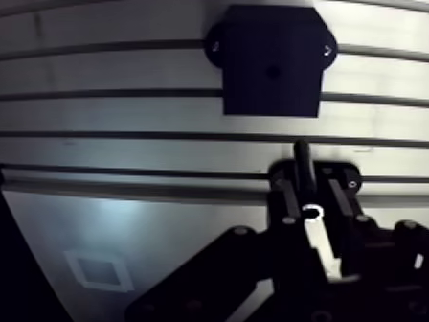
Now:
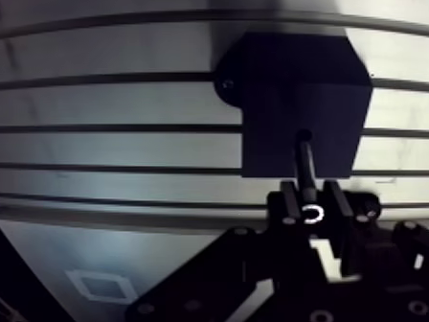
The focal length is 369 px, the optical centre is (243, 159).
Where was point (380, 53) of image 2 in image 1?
[345, 21]
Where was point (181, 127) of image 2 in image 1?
[177, 93]
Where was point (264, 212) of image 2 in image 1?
[252, 182]
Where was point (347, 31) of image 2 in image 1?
[314, 2]
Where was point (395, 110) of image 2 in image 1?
[363, 76]
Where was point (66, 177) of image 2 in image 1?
[73, 145]
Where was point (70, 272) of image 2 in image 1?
[68, 252]
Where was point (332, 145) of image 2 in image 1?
[300, 82]
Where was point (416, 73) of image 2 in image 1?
[379, 40]
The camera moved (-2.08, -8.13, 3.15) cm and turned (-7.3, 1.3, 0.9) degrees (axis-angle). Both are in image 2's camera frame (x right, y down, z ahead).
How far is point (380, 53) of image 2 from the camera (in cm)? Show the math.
Same point in image 1: (345, 21)
Lens distortion: too large to triangulate
Depth ≈ 25.5 cm
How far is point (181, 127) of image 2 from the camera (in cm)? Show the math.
Same point in image 1: (177, 93)
Lens distortion: small
Corrected for the turn = (177, 93) rotated by (7.3, -1.3, -0.9) degrees = (165, 44)
Disparity in y = 44 - 127 = -83 px
Pixels from centre = 44 - 159 = -115 px
Depth = (focal length * move down - pixels from centre * move ahead) / disparity = (369 * (-8.13) - (-115) * 3.15) / (-83) = (-2999.97 - (-362.25)) / (-83) = -2637.72 / (-83) = 31.8 cm
